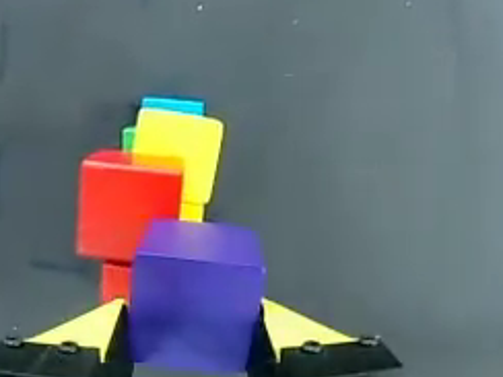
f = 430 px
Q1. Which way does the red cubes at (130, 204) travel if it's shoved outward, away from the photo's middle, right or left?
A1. Left.

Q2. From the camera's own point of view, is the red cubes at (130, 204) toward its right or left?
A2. Left.

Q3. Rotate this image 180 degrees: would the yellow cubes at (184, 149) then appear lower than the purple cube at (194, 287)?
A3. Yes.

